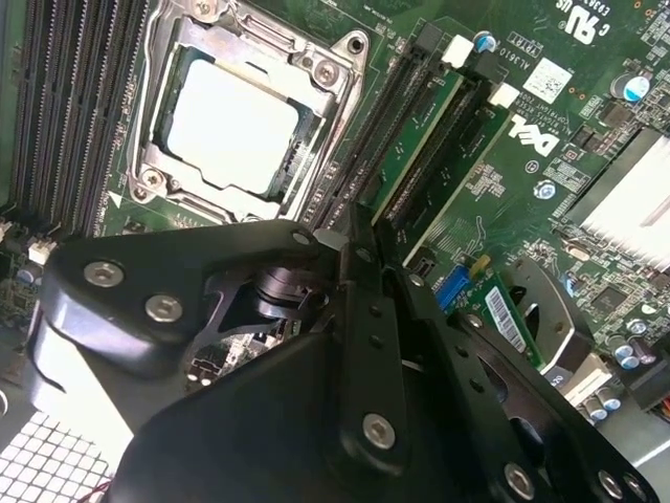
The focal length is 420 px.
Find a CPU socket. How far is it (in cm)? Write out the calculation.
Pixel: (254, 102)
Edge pixels: (151, 96), (340, 138)
Span in pixels = sqrt((340 - 151)^2 + (138 - 96)^2) = 194 px
Real span: about 7.3 cm
Distance = focal length * real span / span in pixels = 420 * 7.3 / 194 = 15.8 cm
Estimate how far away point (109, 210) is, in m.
0.187
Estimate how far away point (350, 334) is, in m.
0.084
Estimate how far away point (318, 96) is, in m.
0.152
